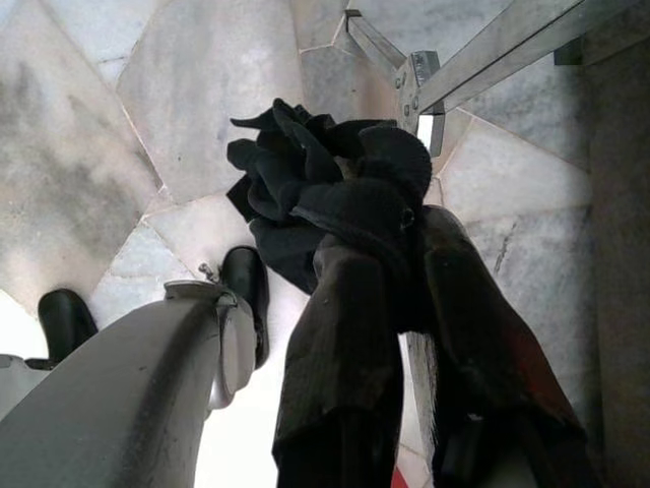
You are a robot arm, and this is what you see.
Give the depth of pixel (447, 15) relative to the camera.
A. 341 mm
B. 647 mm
B

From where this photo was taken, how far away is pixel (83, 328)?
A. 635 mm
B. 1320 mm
A

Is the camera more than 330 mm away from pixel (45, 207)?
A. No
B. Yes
B

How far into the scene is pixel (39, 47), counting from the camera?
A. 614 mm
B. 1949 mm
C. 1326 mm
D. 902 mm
A

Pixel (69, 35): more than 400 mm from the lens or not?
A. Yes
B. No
A

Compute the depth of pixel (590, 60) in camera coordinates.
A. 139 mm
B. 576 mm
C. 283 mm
B

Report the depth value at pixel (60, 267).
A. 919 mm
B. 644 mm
B

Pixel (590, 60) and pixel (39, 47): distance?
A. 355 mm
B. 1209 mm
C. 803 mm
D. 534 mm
C

